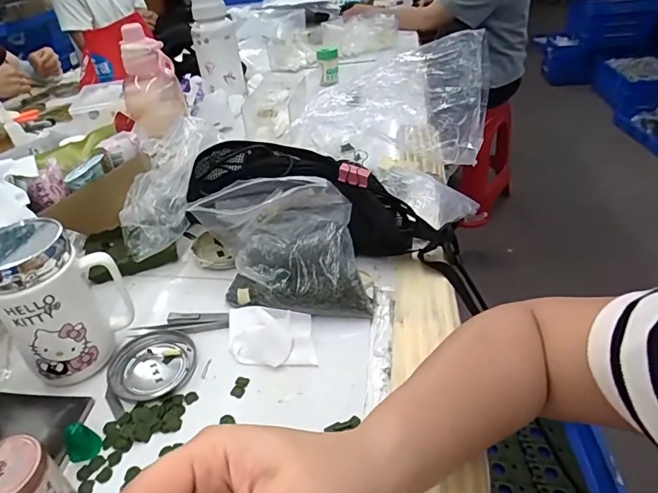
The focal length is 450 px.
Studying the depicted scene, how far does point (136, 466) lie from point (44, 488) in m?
0.07

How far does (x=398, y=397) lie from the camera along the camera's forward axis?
259 mm

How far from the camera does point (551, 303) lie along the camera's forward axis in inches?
14.17

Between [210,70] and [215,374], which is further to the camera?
[210,70]

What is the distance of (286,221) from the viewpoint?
46.8cm

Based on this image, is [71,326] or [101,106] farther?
[101,106]

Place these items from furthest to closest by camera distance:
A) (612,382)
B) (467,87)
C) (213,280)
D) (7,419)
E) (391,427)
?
(467,87) → (213,280) → (7,419) → (612,382) → (391,427)

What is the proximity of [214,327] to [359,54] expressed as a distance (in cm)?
107.0

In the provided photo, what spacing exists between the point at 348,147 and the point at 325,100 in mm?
79

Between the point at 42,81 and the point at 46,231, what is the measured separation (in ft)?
4.24

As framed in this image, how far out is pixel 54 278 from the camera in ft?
1.12

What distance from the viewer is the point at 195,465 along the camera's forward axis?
185 mm

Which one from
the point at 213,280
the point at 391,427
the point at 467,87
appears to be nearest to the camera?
the point at 391,427

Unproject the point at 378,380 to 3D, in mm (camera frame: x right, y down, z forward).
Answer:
(41, 113, 379)

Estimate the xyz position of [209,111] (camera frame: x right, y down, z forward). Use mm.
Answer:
(-230, -259, 837)

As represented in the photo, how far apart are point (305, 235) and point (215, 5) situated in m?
0.76

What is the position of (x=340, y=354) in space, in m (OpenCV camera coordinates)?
(0.010, 0.097, 0.402)

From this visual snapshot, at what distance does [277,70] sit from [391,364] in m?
1.04

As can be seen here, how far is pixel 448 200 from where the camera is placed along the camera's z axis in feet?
1.93

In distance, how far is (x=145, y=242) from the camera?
479mm

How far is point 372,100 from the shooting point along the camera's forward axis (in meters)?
0.64

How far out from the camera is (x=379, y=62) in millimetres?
1231
